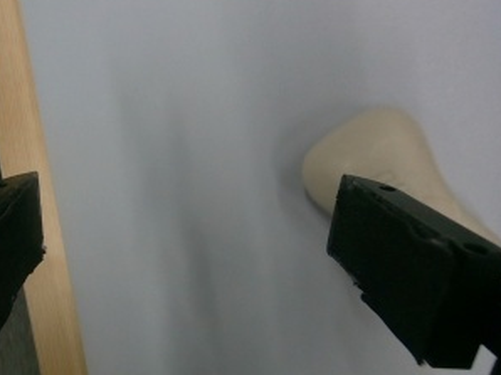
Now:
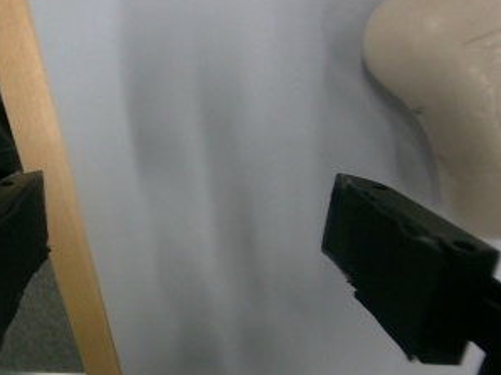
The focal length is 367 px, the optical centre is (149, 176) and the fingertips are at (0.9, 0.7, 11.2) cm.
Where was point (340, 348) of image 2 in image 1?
out of view
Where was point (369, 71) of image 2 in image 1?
[310, 195]
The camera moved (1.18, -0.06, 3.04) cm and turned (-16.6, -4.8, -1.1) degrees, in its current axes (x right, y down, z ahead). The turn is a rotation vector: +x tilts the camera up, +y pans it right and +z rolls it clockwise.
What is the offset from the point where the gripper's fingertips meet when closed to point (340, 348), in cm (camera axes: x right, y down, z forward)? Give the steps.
Match in image 1: out of view, so can't triangulate
Depth by eye ≈ 17.3 cm
Right of the camera = (x - centre x) · depth / focal length = (340 - 149) · 17.3 / 367 = 9.0 cm
Down from the camera = (y - centre y) · depth / focal length = (348 - 176) · 17.3 / 367 = 8.1 cm
From the fingertips = (right, down, depth) - fingertips = (9.0, 8.1, 17.3) - (0.9, 0.7, 11.2) = (8.1, 7.4, 6.1) cm
Between the fingers? no
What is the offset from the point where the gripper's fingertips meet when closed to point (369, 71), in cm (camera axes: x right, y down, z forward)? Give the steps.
Match in image 1: (310, 195)
Lens distortion: small, but the point shifts too little to triangulate reliably
Depth by eye ≈ 13.2 cm
Right of the camera = (x - centre x) · depth / focal length = (369 - 149) · 13.2 / 367 = 7.9 cm
Down from the camera = (y - centre y) · depth / focal length = (71 - 176) · 13.2 / 367 = -3.8 cm
From the fingertips = (right, down, depth) - fingertips = (7.9, -3.8, 13.2) - (0.9, 0.7, 11.2) = (7.0, -4.5, 2.0) cm
Between the fingers? no
